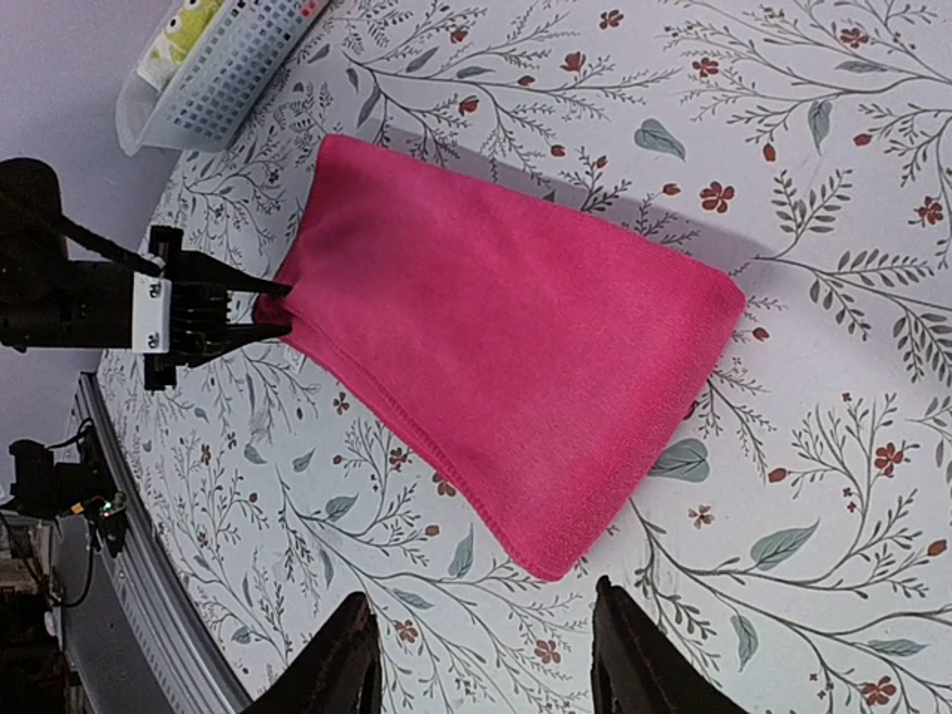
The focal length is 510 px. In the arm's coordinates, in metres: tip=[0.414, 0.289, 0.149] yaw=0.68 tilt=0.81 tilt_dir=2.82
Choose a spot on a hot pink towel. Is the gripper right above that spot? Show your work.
Hot pink towel: pixel (537, 345)
Going straight down, the gripper lands at: (638, 525)
Offset right in the image ~ -0.039 m
Offset up in the image ~ 0.084 m
Image right, in the arm's axes = (cos(yaw), sin(yaw)) = (cos(0.68), sin(0.68)) = (0.778, 0.629)
Image up, in the arm's axes = (-sin(yaw), cos(yaw)) = (-0.629, 0.778)
Move = offset right * image right + offset up * image up = -0.039 * (0.778, 0.629) + 0.084 * (-0.629, 0.778) = (-0.083, 0.041) m
New position = tip + move = (0.414, 0.289) + (-0.083, 0.041) = (0.331, 0.330) m
Length of the move = sqrt((-0.083)**2 + 0.041**2) = 0.093 m
Lined up (within 0.02 m)? 0.093 >= 0.02, so no
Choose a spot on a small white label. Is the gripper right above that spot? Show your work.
Small white label: pixel (150, 290)
Going straight down, the gripper lands at: (638, 525)
Offset right in the image ~ -0.190 m
Offset up in the image ~ 0.112 m
Image right, in the arm's axes = (cos(yaw), sin(yaw)) = (cos(0.68), sin(0.68)) = (0.778, 0.629)
Image up, in the arm's axes = (-sin(yaw), cos(yaw)) = (-0.629, 0.778)
Move = offset right * image right + offset up * image up = -0.190 * (0.778, 0.629) + 0.112 * (-0.629, 0.778) = (-0.218, -0.032) m
New position = tip + move = (0.414, 0.289) + (-0.218, -0.032) = (0.196, 0.257) m
Length of the move = sqrt((-0.218)**2 + (-0.032)**2) = 0.220 m
Lined up (within 0.02 m)? 0.220 >= 0.02, so no
